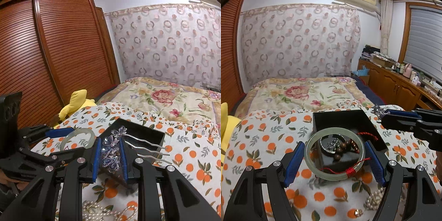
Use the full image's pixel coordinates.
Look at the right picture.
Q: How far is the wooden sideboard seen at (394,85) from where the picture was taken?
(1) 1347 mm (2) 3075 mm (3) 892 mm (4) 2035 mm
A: 1
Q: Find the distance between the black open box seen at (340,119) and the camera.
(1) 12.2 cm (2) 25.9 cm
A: 2
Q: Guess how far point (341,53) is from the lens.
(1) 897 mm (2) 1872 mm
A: 2
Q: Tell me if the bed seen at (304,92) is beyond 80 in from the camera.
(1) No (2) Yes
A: 1
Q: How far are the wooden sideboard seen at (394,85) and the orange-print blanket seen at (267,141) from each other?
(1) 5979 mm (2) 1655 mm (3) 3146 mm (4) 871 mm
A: 2
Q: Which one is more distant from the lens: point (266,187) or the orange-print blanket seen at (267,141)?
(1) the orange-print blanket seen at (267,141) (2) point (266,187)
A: 1
